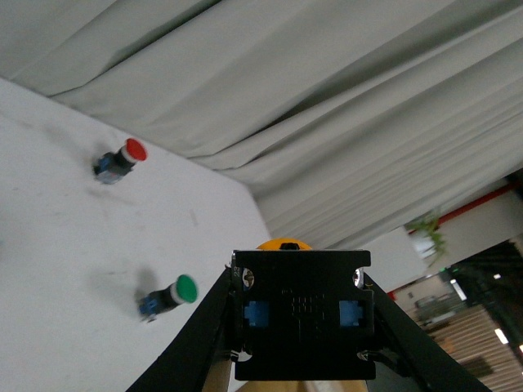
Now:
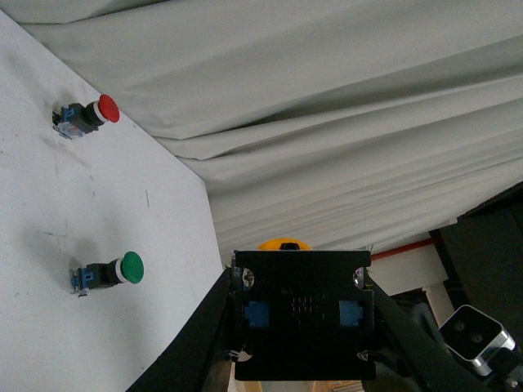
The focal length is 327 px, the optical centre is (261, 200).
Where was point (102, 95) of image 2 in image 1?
[128, 139]
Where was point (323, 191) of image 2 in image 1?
[367, 167]
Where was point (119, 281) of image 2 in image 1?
[177, 303]
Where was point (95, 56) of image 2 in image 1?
[115, 105]
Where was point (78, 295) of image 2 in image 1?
[147, 321]
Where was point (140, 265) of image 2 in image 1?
[193, 285]
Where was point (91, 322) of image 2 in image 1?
[164, 343]
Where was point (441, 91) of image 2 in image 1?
[469, 32]
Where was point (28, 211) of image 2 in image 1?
[89, 258]
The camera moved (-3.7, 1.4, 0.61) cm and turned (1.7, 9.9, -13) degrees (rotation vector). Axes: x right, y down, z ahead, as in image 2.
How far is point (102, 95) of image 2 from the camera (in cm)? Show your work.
Same point in image 1: (128, 139)
Lens distortion: small
Corrected for the turn = (128, 139) rotated by (-1.7, -9.9, 13) degrees = (76, 107)
Shift in x = 76 - 102 = -26 px
Pixels from centre = 76 - 261 = -185 px
Depth = (focal length × move right - pixels from centre × move ahead) / shift = (327 × (-3.7) - (-185) × 0.61) / (-26) = (-1209.9 - (-112.85)) / (-26) = -1097.05 / (-26) = 42.2 cm
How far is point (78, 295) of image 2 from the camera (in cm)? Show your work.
Same point in image 1: (147, 321)
Lens distortion: small
Corrected for the turn = (147, 321) rotated by (-1.7, -9.9, 13) degrees = (49, 305)
Shift in x = 49 - 78 = -29 px
Pixels from centre = 49 - 261 = -212 px
Depth = (focal length × move right - pixels from centre × move ahead) / shift = (327 × (-3.7) - (-212) × 0.61) / (-29) = (-1209.9 - (-129.32)) / (-29) = -1080.58 / (-29) = 37.3 cm
